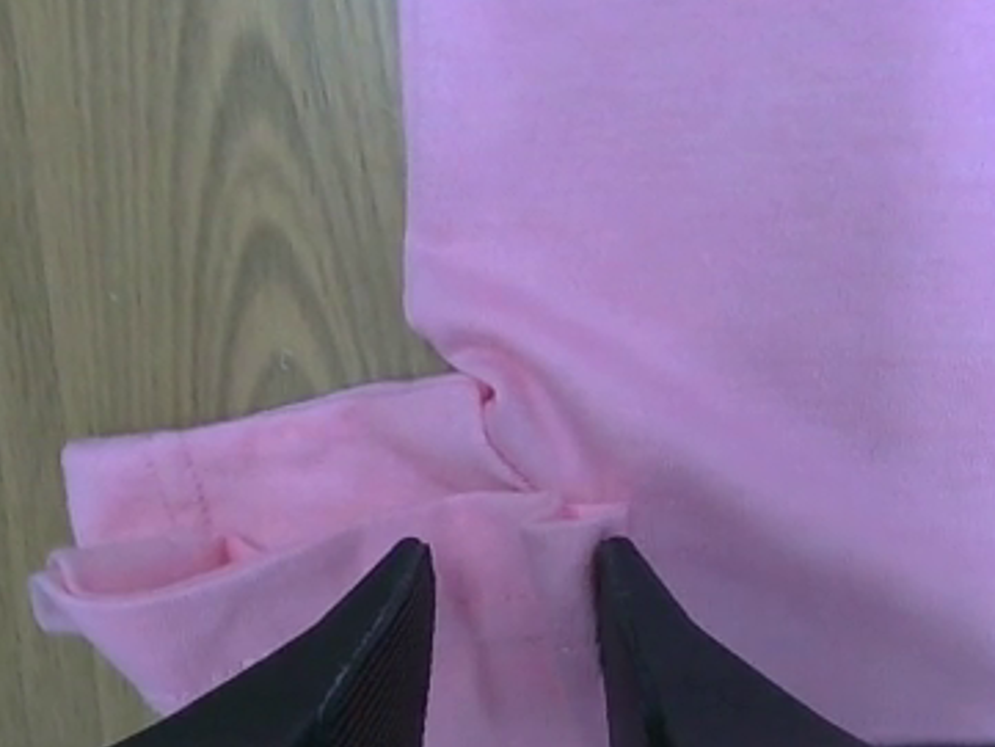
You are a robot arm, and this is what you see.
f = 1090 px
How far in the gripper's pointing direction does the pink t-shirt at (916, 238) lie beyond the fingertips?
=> 1.3 inches
